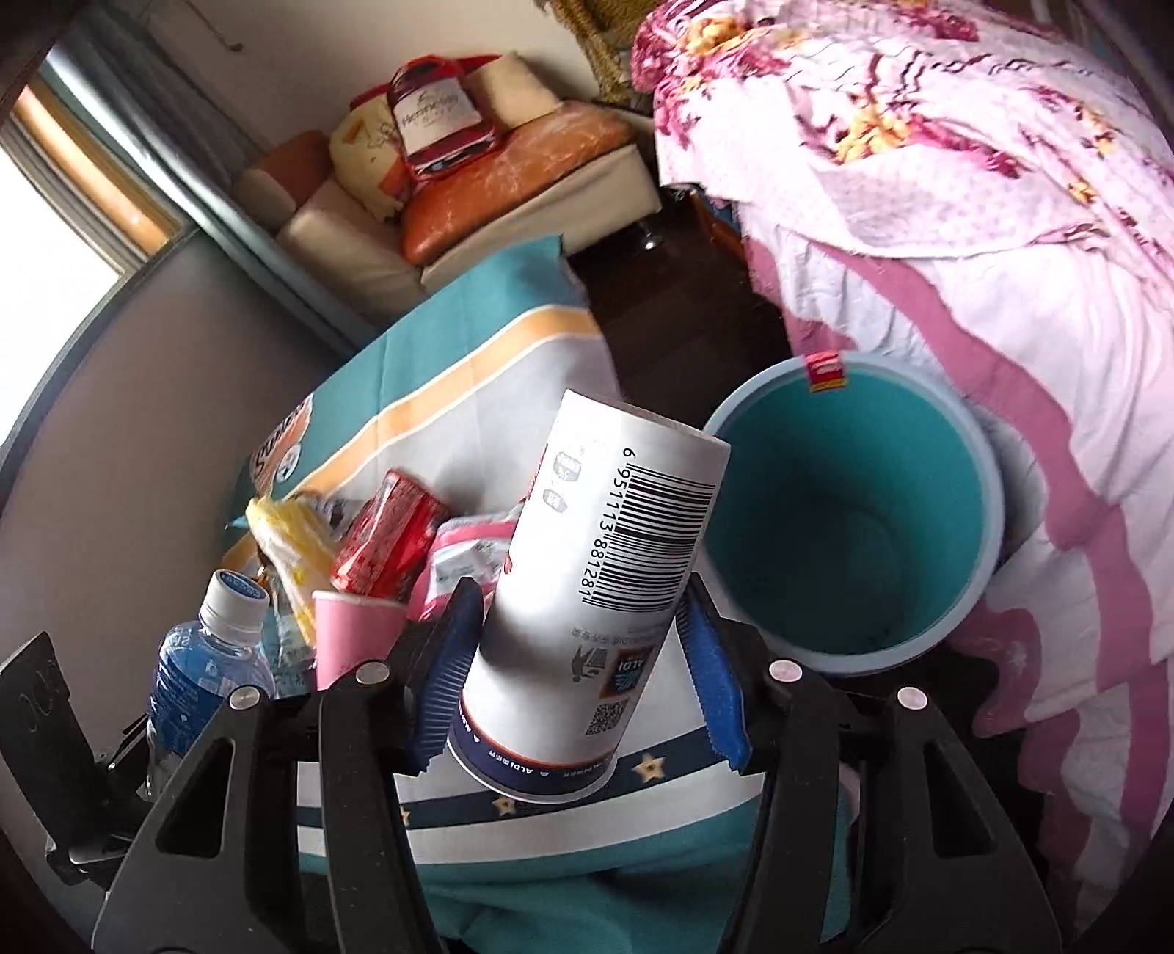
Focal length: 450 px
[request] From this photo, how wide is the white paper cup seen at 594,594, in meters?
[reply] Around 0.042 m, I'd say.
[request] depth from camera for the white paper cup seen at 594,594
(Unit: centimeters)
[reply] Somewhere near 9.4 cm.
